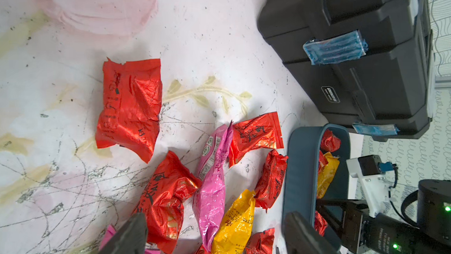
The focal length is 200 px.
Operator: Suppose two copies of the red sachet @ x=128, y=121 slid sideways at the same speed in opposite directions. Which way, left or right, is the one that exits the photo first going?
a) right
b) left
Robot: b
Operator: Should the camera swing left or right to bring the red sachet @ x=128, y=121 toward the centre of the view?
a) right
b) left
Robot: b
